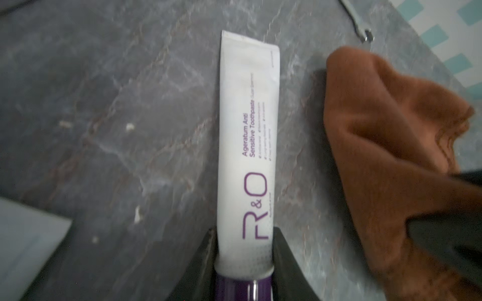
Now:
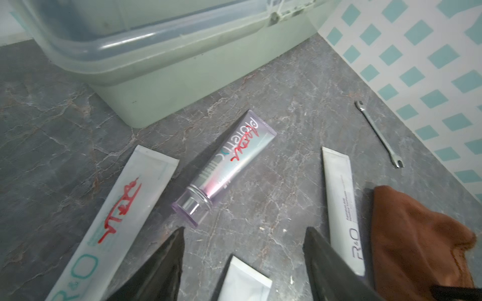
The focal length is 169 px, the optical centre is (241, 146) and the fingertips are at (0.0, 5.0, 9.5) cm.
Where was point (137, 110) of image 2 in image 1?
out of view
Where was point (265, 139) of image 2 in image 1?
out of view
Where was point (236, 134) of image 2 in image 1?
out of view
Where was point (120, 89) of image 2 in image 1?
out of view
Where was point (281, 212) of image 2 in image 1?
[123, 95]
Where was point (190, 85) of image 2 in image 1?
out of view
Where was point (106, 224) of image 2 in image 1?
out of view
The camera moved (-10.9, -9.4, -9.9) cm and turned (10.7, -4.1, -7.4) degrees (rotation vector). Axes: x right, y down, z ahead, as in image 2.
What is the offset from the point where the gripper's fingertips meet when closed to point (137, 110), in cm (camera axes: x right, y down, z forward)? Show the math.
In image 1: out of view, so can't triangulate
Estimated depth ≈ 15.8 cm
Right of the camera ≈ -9.8 cm
Down from the camera ≈ -3.2 cm
Offset = (right, down, depth) - fingertips = (-9.8, -3.2, 15.8) - (0.0, 5.0, 9.5) = (-9.8, -8.2, 6.3) cm
Is that point where the fingertips would close? no
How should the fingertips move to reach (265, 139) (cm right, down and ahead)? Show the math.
In image 1: out of view, so can't triangulate
Estimated depth ≈ 23.4 cm
Right of the camera = (x - centre x) · depth / focal length = (265 - 241) · 23.4 / 169 = 3.3 cm
Down from the camera = (y - centre y) · depth / focal length = (139 - 146) · 23.4 / 169 = -1.0 cm
Offset = (right, down, depth) - fingertips = (3.3, -1.0, 23.4) - (0.0, 5.0, 9.5) = (3.3, -6.0, 13.9) cm
Is that point where the fingertips would close? no
